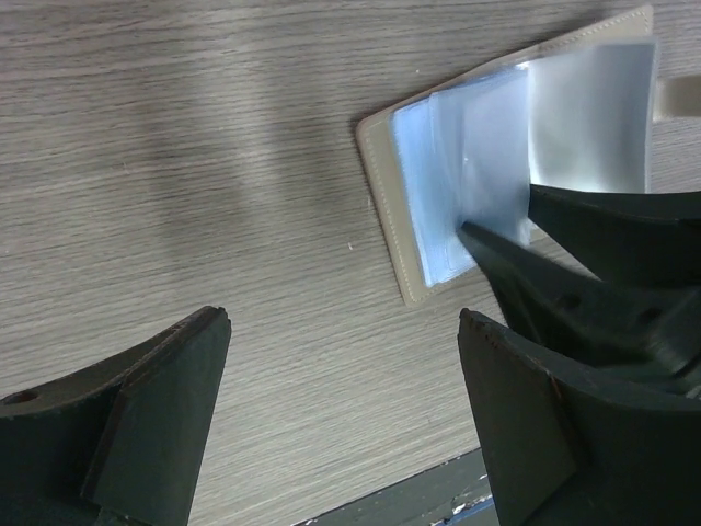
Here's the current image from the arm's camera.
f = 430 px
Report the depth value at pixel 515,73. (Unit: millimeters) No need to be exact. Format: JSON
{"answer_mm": 202}

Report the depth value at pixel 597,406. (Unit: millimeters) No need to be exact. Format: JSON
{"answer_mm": 67}

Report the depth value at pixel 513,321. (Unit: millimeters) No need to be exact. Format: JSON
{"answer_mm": 191}

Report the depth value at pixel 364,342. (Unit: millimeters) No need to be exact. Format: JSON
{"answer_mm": 233}

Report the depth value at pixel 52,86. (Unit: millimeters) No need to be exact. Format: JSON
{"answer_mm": 144}

